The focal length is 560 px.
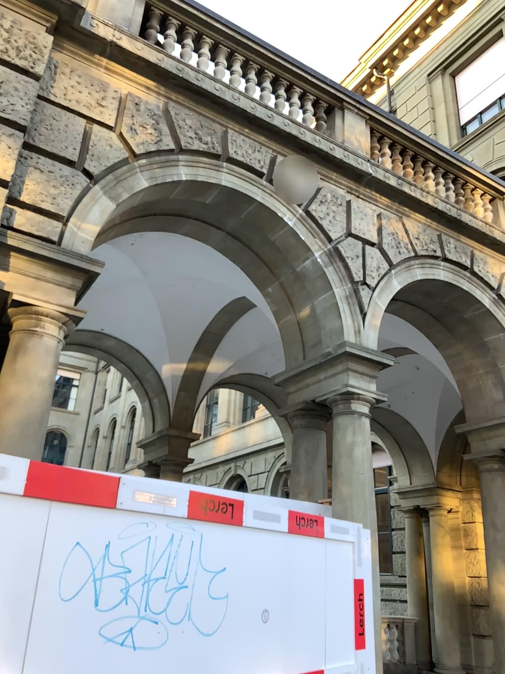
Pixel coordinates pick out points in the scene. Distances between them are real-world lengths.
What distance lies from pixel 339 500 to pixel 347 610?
945 millimetres

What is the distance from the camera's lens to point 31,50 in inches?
171

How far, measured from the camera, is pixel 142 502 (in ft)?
9.29

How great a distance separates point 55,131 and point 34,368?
188 cm

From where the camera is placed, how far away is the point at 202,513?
3209 mm

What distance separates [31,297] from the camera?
394cm

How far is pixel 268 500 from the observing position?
150 inches

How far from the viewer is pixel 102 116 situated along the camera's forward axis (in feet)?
15.6

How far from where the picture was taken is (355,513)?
4.95 metres

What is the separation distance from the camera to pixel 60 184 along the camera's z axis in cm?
429

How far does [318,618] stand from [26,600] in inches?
91.8

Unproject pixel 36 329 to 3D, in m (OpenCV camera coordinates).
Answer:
(-1.52, -0.01, 3.95)

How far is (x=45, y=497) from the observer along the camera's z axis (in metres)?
2.42

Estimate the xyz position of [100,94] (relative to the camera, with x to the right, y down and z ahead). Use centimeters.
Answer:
(-130, -202, 482)

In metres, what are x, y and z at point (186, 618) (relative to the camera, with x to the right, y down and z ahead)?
(-0.34, 1.52, 2.95)

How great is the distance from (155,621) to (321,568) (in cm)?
165

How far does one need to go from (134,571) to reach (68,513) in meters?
0.49
